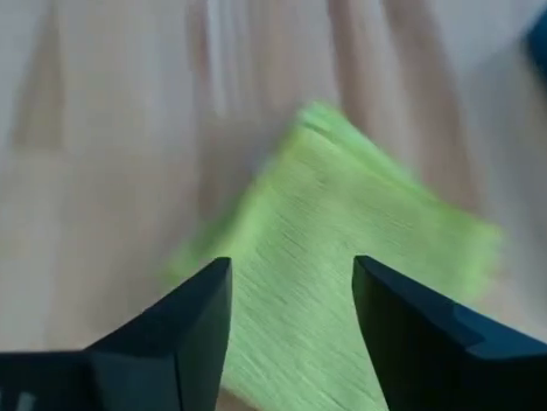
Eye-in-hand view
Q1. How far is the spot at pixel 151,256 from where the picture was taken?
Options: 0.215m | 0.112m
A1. 0.215m

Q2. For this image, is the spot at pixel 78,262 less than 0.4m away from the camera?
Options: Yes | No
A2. Yes

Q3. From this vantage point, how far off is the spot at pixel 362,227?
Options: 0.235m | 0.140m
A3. 0.235m

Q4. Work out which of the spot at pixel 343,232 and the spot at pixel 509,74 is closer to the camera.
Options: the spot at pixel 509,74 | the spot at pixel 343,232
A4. the spot at pixel 343,232

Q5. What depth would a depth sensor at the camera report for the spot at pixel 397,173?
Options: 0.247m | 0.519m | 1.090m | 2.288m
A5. 0.247m

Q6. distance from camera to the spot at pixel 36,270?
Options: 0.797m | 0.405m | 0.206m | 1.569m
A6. 0.206m

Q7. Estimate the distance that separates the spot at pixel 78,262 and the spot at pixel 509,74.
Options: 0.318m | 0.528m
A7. 0.318m

